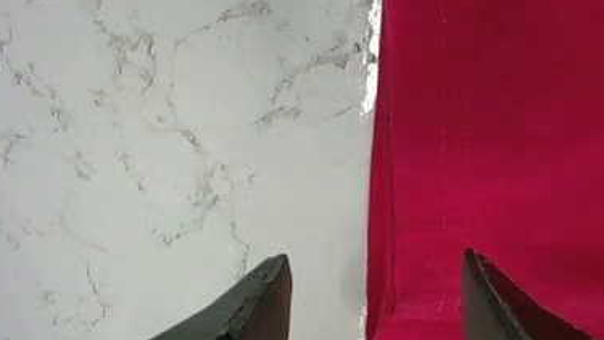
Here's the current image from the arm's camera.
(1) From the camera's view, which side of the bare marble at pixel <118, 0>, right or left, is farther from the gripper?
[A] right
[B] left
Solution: B
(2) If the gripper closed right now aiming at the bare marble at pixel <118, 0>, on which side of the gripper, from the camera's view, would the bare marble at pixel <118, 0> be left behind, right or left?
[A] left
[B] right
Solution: A
